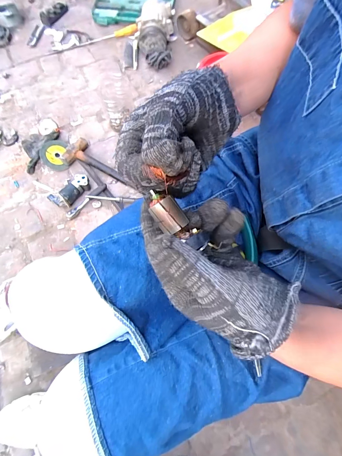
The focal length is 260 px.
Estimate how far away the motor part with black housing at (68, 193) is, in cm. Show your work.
Opposite edges: (54, 204), (89, 179)
Physical size parallel to the image plane ~ 12.7 cm
Size in the image = sqrt((89 - 54)**2 + (204 - 179)**2) = 43 px
Depth = focal length * physical size / size in the image = 260 * 12.7 / 43 = 76.8 cm
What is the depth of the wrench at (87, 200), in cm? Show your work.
Opposite edges: (67, 218), (105, 184)
Physical size parallel to the image plane ~ 15.4 cm
Size in the image = sqrt((105 - 67)**2 + (218 - 184)**2) = 51 px
Depth = focal length * physical size / size in the image = 260 * 15.4 / 51 = 78.5 cm
